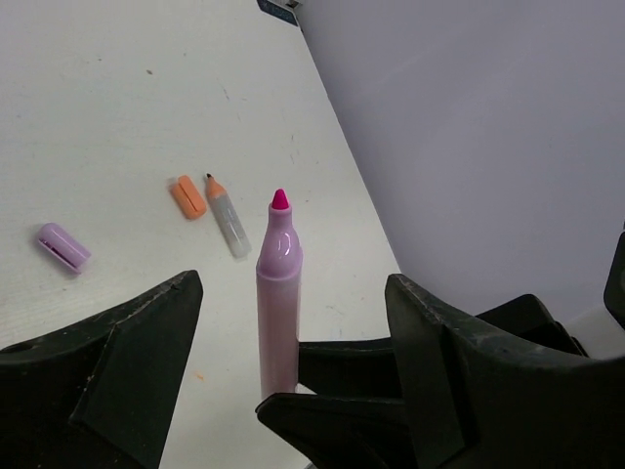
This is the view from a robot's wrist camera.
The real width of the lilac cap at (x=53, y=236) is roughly two centimetres.
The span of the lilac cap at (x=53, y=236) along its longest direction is four centimetres.
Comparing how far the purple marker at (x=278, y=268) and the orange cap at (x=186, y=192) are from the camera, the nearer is the purple marker.
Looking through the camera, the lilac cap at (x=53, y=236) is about twenty-nine centimetres away.
